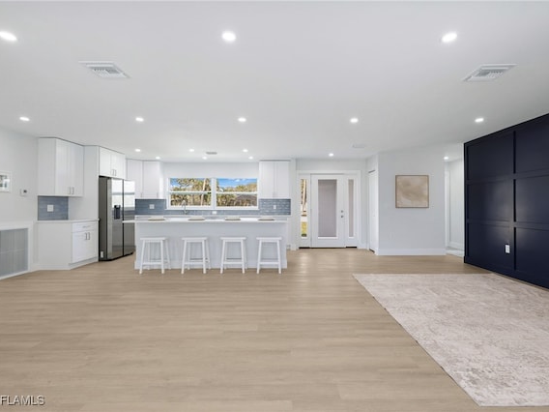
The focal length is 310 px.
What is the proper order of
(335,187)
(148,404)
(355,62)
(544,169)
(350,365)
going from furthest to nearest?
(335,187) > (544,169) > (355,62) > (350,365) > (148,404)

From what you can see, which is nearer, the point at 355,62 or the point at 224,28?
the point at 224,28

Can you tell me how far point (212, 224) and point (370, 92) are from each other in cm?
389

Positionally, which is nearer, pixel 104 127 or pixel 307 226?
pixel 104 127

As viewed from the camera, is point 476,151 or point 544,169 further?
point 476,151

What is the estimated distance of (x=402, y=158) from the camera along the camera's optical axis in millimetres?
7521

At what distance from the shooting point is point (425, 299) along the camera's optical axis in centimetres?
385

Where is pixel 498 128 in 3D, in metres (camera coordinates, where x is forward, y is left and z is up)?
(5.17, -3.86, 1.34)

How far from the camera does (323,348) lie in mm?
2559

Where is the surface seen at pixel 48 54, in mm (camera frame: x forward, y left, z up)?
(2748, 1941, 1305)

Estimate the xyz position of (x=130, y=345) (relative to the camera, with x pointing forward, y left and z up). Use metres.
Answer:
(2.69, 1.23, -1.19)

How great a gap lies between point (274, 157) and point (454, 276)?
16.5ft

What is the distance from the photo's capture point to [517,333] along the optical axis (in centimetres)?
278

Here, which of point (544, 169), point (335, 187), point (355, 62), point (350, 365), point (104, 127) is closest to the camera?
point (350, 365)

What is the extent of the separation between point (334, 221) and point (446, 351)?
6.47m

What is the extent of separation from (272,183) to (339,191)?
6.47 ft

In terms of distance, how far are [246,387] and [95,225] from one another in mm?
6096

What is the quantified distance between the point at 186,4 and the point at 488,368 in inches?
129

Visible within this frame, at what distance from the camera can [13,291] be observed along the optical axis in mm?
4519

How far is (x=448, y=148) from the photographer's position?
716cm

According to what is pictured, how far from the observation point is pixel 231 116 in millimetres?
4506

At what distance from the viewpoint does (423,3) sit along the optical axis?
1954mm

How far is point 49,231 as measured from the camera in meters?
6.13
